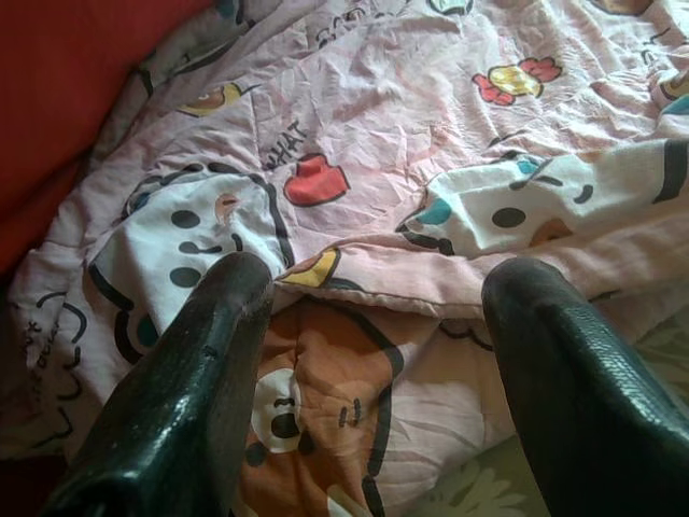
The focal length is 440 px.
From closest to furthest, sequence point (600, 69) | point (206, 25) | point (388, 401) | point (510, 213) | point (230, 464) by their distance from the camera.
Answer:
point (230, 464), point (388, 401), point (510, 213), point (600, 69), point (206, 25)

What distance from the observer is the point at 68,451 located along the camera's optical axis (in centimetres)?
37.2

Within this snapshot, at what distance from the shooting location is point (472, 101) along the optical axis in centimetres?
49.2

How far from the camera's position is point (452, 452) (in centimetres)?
27.8

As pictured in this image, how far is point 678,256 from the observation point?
0.860 feet

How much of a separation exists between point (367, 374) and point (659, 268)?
0.196 meters

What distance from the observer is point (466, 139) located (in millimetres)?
453

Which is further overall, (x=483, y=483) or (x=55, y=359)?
(x=55, y=359)

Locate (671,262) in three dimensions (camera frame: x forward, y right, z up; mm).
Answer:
(264, 203, -3)

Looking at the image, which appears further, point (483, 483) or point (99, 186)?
point (99, 186)

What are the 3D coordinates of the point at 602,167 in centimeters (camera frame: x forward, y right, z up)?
(29.9, 18.2, 6.3)

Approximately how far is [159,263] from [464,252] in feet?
0.795

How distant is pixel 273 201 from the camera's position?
15.70 inches

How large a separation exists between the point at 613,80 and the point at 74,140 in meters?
0.582

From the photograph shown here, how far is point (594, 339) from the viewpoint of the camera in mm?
64

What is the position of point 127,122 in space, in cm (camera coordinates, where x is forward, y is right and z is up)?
(50.8, -25.3, 16.0)

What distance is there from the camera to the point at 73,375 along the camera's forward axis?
0.348 meters

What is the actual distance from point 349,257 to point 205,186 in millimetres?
165

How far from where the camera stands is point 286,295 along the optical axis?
1.052ft

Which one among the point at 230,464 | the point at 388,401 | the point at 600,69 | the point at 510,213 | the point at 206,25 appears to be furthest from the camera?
the point at 206,25

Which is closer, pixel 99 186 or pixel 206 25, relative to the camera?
pixel 99 186

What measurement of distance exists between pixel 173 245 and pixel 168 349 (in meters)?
0.318

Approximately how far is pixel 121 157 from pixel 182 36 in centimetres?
21.1
